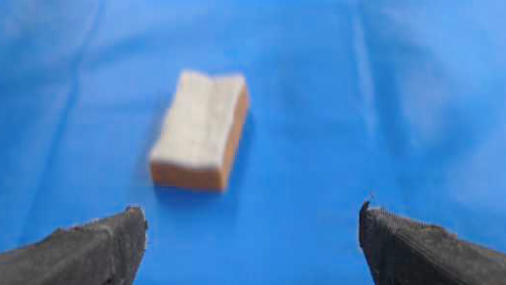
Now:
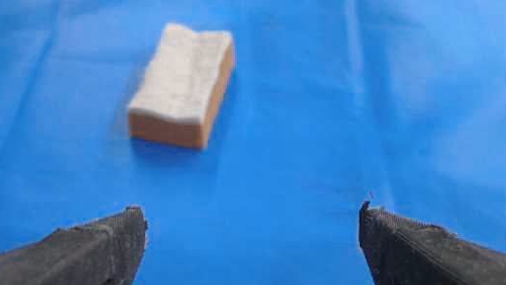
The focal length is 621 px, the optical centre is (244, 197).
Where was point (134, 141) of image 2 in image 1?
[157, 189]
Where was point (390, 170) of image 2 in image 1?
[404, 201]
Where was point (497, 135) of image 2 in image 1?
out of view
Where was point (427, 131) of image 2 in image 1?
[439, 159]
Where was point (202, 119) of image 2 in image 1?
[219, 164]
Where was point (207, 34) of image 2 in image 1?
[221, 80]
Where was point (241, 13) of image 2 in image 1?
[253, 53]
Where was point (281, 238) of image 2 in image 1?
[301, 276]
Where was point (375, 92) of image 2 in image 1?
[387, 123]
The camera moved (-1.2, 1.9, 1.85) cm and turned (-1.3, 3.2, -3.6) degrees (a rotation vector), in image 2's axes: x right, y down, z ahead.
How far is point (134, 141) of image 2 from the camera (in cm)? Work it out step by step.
Same point in image 1: (157, 189)
Lens distortion: small
With the camera's turn undone = (157, 189) rotated by (1.3, -3.2, 3.6) degrees = (122, 168)
Parallax in y = 168 - 141 = 27 px
Pixels from centre = 168 - 197 = -29 px
Depth = (focal length × move down - pixels from centre × move ahead) / parallax = (621 × 1.9 - (-29) × 1.85) / 27 = (1179.9 - (-53.65)) / 27 = 1233.55 / 27 = 45.7 cm
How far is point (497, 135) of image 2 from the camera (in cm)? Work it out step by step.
Same point in image 1: out of view, so can't triangulate
Estimated depth ≈ 46.6 cm
